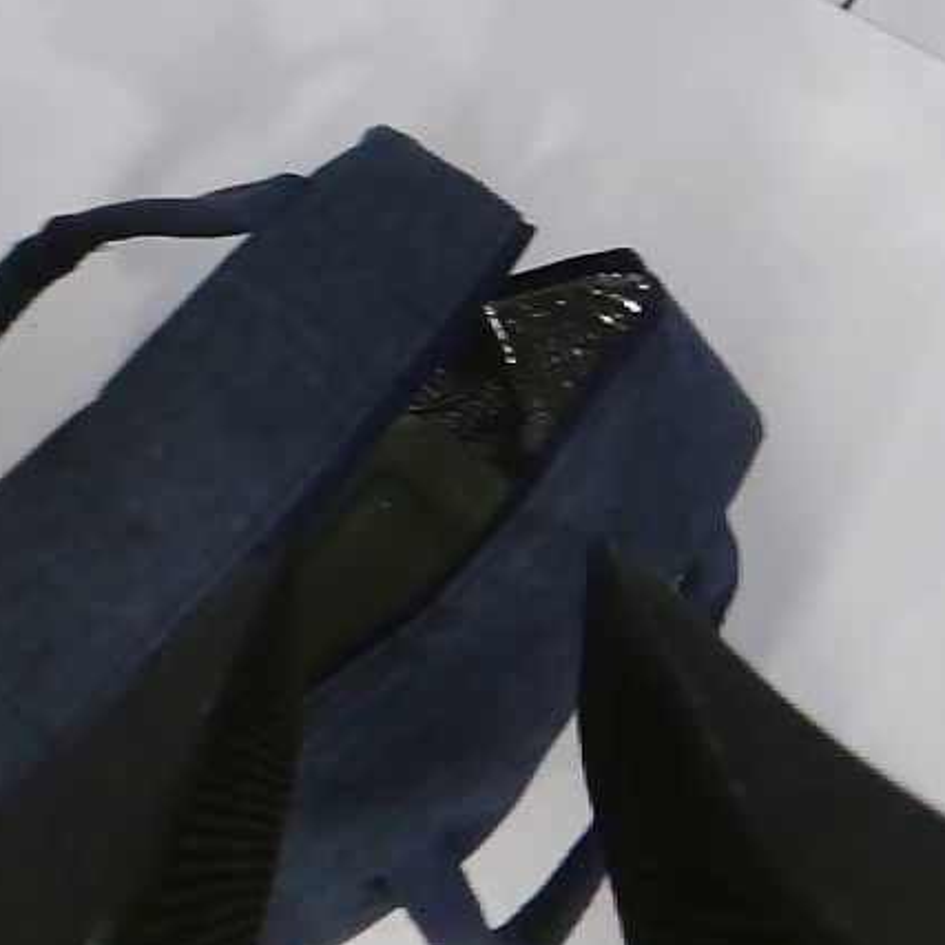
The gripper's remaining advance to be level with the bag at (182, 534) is 4.1 in.
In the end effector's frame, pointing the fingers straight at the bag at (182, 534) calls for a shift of 2.1 in to the left and 2.0 in down.
